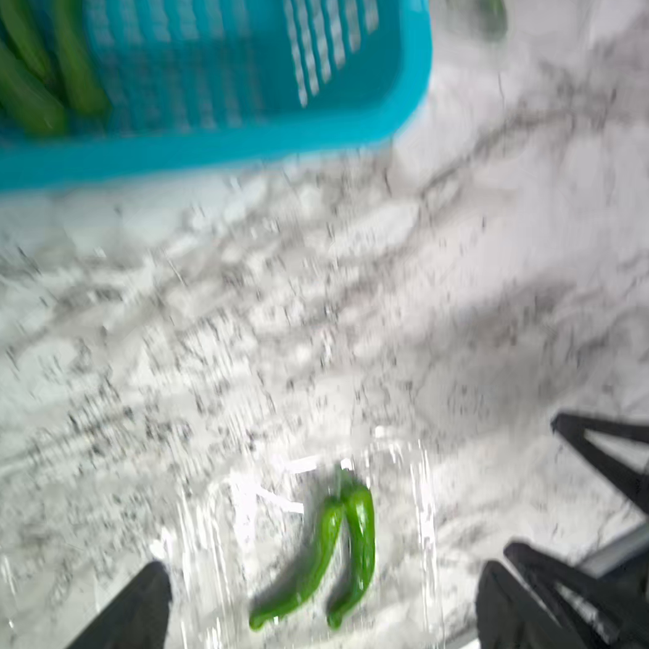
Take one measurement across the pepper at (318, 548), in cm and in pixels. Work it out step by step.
Physical span ≈ 8.3 cm
Edge pixels: (271, 620), (345, 509)
Span in pixels = √((345 − 271)² + (620 − 509)²) = 133 px
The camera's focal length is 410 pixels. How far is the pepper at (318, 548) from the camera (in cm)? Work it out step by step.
Distance = focal length × physical span ÷ span in pixels = 410 × 8.3 ÷ 133 = 25.6 cm
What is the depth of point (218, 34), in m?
0.230
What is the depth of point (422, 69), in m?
0.162
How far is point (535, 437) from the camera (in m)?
0.321
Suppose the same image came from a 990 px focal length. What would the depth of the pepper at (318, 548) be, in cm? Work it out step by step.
Distance = focal length × physical span ÷ span in pixels = 990 × 8.3 ÷ 133 = 61.8 cm
